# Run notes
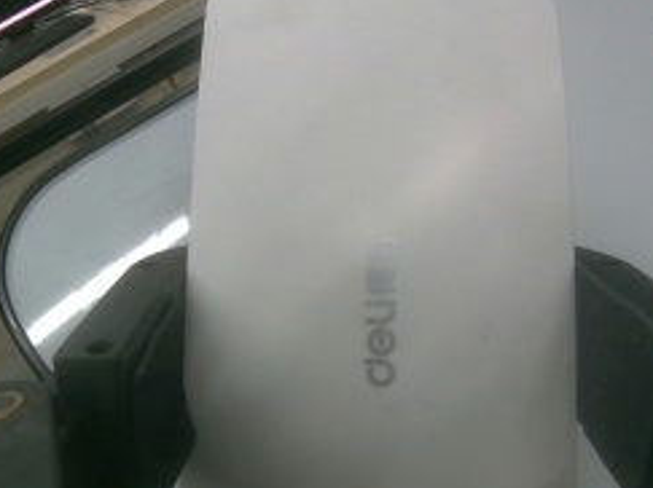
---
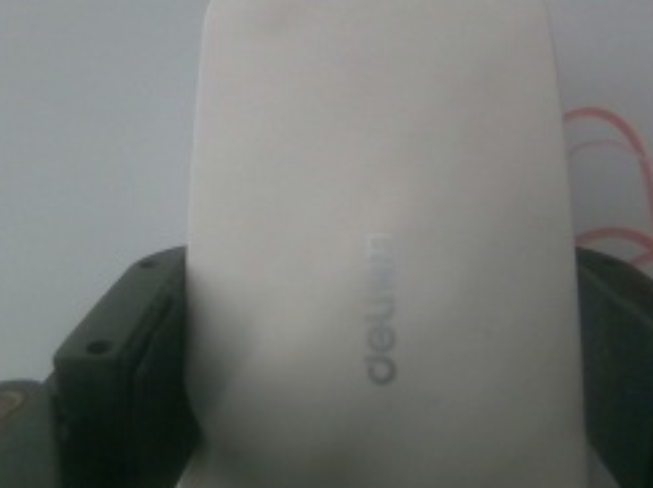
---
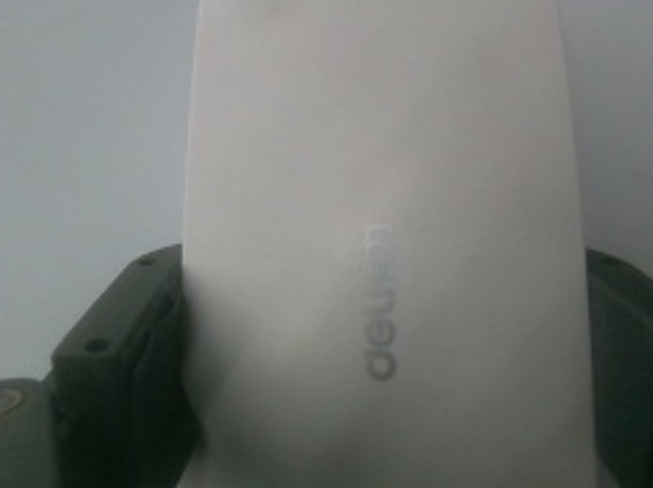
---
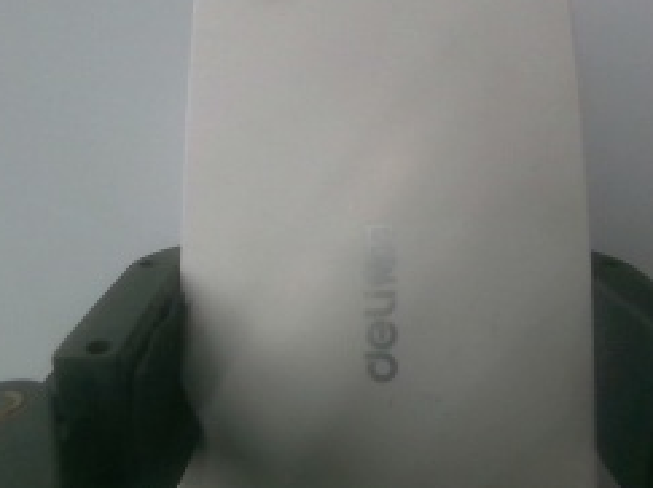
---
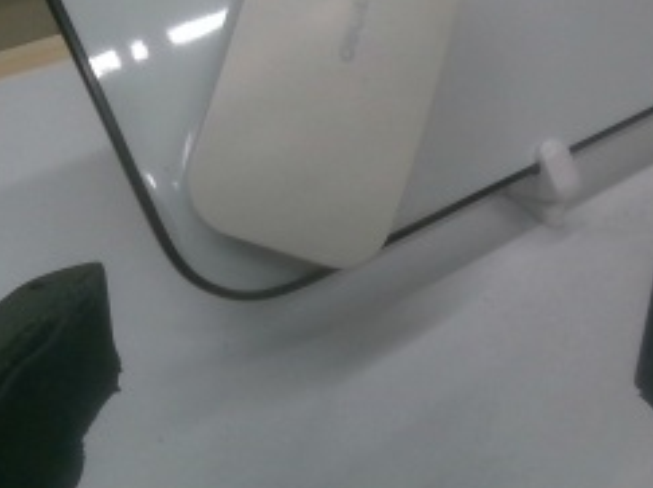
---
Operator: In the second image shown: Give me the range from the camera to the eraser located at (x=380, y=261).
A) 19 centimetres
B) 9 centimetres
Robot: B) 9 centimetres
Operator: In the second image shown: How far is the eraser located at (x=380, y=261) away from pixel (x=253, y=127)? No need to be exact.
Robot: 3 centimetres
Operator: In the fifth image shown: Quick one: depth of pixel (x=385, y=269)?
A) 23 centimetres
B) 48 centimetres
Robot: A) 23 centimetres
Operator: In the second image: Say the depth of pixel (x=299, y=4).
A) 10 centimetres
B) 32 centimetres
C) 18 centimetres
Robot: A) 10 centimetres
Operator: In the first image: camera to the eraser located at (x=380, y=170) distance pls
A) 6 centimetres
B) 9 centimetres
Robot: B) 9 centimetres
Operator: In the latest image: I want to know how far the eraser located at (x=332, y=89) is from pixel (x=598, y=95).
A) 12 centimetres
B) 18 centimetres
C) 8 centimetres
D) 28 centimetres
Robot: A) 12 centimetres
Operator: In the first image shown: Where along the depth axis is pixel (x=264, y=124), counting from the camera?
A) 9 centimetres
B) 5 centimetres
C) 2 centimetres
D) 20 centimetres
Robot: A) 9 centimetres
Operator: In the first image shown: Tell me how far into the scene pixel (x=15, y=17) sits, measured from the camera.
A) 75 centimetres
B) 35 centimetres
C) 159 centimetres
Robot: C) 159 centimetres
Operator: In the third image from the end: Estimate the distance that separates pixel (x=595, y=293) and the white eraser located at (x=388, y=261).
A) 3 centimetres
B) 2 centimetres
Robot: A) 3 centimetres
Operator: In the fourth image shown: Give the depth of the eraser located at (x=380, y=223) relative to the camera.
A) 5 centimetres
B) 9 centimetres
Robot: B) 9 centimetres
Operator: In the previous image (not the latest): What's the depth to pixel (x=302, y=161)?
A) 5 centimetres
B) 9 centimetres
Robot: B) 9 centimetres
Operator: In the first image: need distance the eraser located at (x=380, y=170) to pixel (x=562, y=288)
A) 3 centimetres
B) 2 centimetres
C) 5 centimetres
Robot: A) 3 centimetres
